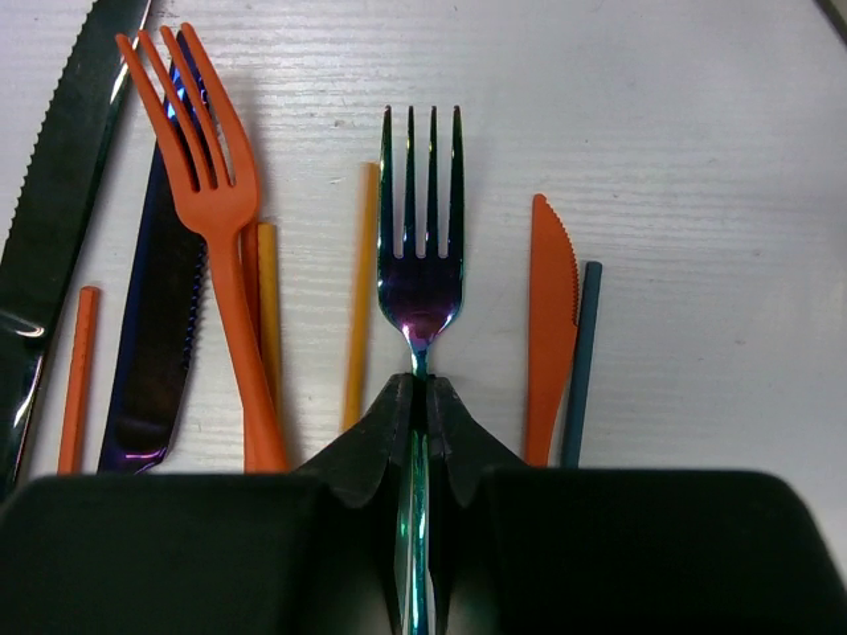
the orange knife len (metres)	0.070
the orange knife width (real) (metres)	0.013
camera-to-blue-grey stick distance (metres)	0.152
